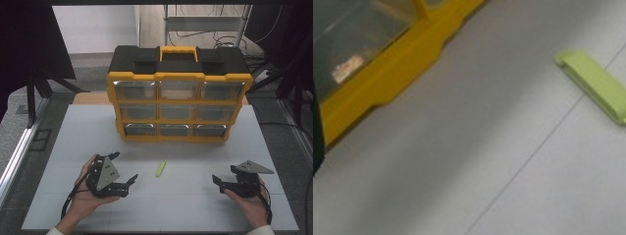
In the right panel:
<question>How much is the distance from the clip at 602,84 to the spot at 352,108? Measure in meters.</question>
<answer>~0.15 meters</answer>
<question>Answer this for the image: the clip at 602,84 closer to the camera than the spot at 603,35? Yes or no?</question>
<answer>Yes</answer>
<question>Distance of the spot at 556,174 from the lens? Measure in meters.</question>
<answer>~0.20 meters</answer>
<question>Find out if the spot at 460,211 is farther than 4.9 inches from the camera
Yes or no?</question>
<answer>Yes</answer>
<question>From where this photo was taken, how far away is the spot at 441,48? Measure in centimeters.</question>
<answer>~29 centimeters</answer>
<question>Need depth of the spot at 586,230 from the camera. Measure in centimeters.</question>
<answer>~18 centimeters</answer>
